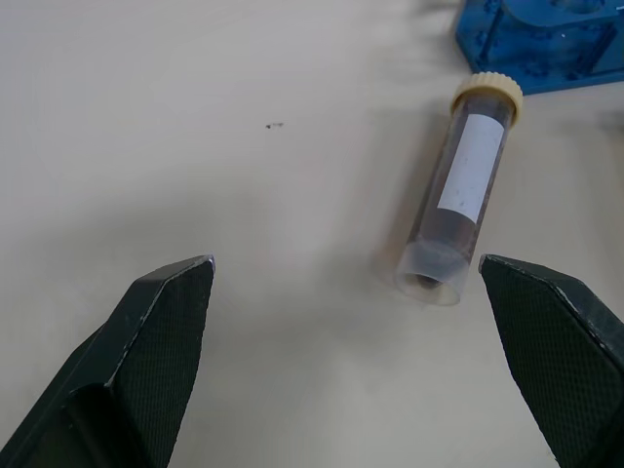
What's the distance from my viewpoint to the surface at [208, 293]?
Options: 7.6 inches | 3.8 inches
3.8 inches

What's the distance from my viewpoint to the brown tube at [459, 194]?
Options: 6.2 inches | 13.5 inches | 29.5 inches | 2.8 inches
6.2 inches

What's the distance from my viewpoint to the surface at [316, 265]?
Options: 11.1 inches | 6.5 inches
6.5 inches

What's the distance from my viewpoint to the surface at [388, 220]?
Options: 11.3 inches | 7.0 inches
7.0 inches

